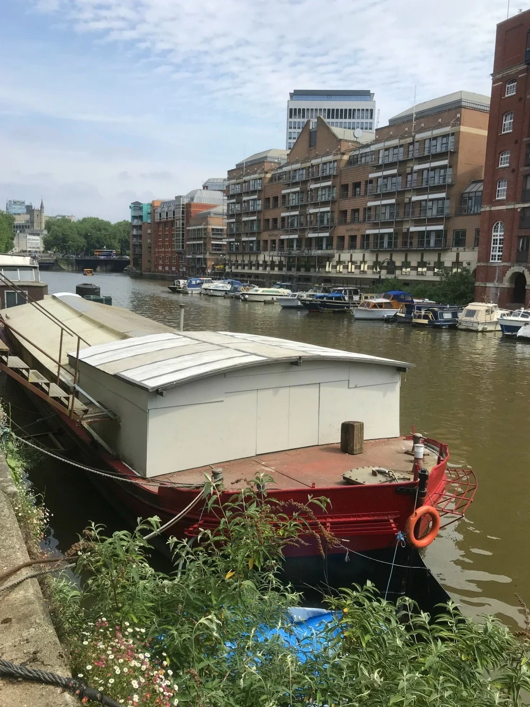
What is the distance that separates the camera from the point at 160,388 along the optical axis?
9000 millimetres

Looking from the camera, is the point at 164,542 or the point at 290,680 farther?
the point at 164,542

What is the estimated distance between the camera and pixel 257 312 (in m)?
61.8

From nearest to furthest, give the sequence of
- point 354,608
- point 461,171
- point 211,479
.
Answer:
point 354,608, point 211,479, point 461,171

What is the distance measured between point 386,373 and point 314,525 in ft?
13.8

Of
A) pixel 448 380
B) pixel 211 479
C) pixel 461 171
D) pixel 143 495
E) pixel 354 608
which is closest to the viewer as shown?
pixel 354 608

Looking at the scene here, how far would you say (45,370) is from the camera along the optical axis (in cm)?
1617

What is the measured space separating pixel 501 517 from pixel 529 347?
2930cm

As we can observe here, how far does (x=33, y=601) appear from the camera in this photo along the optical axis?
4914 millimetres

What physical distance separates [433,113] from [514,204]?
21310 mm

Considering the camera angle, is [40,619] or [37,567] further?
[37,567]

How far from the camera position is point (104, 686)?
3.89 meters

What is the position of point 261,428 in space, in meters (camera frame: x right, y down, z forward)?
(-0.06, 1.32, 10.26)

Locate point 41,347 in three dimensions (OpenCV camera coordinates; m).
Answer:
(-6.86, -0.18, 18.00)

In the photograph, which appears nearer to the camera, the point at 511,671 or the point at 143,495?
the point at 511,671

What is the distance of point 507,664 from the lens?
15.8ft

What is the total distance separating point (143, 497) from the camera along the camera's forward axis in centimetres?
955

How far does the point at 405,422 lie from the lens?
19156 millimetres

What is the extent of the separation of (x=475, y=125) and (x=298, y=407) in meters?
62.4

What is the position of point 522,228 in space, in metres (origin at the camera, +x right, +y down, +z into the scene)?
(22.28, -10.81, 50.62)

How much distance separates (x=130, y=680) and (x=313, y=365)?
7.19m

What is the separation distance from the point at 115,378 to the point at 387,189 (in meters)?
66.8

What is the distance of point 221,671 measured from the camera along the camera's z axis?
4480 mm
